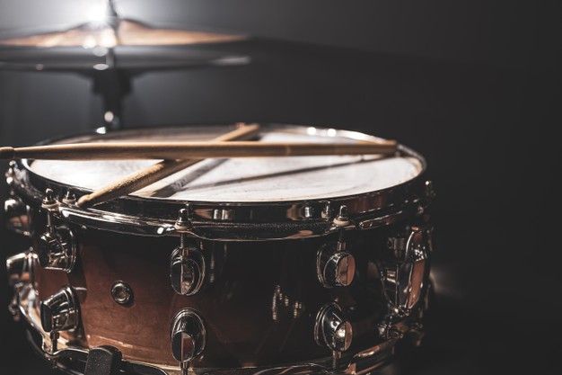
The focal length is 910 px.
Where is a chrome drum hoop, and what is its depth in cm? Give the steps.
Position in the image: (239, 214)
Edges: (27, 203), (429, 203)
Span in pixels = 429 - 27 = 402 px
Real span ~ 34.1 cm
Depth = focal length * real span / span in pixels = 910 * 34.1 / 402 = 77.2 cm
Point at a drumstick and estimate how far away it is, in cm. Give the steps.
Position in the image: (155, 173)
Edges: (78, 205), (258, 126)
Span in pixels = sqrt((258 - 78)**2 + (205 - 126)**2) = 197 px
Real span ~ 17.1 cm
Depth = focal length * real span / span in pixels = 910 * 17.1 / 197 = 79.0 cm
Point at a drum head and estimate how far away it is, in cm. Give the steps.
Position in the image: (242, 169)
Edges: (30, 166), (420, 172)
Span in pixels = sqrt((420 - 30)**2 + (172 - 166)**2) = 390 px
Real span ~ 38.4 cm
Depth = focal length * real span / span in pixels = 910 * 38.4 / 390 = 89.6 cm
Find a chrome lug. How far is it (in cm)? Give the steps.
Position in the image: (333, 328)
Edges: (325, 305), (340, 352)
Span in pixels = sqrt((340 - 325)**2 + (352 - 305)**2) = 49 px
Real span ~ 4.3 cm
Depth = focal length * real span / span in pixels = 910 * 4.3 / 49 = 79.9 cm
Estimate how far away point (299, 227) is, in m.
0.772
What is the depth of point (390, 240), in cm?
84.3
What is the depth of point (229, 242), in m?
0.771
